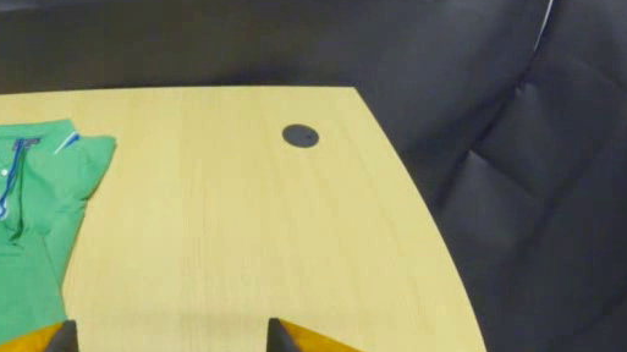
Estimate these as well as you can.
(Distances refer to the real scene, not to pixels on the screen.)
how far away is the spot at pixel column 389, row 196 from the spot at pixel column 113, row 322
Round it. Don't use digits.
Thirty-seven centimetres.
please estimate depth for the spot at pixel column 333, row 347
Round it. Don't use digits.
Thirteen centimetres.
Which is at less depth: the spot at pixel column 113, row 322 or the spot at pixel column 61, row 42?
The spot at pixel column 113, row 322.
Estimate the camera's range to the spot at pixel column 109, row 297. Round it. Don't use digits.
Thirty-two centimetres.
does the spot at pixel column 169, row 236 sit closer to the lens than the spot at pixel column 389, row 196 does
Yes.
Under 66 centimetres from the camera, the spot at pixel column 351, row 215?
Yes.
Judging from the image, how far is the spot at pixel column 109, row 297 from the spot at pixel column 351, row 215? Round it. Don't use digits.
Twenty-nine centimetres.
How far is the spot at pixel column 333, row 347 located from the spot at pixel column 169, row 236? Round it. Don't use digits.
Thirty-one centimetres.
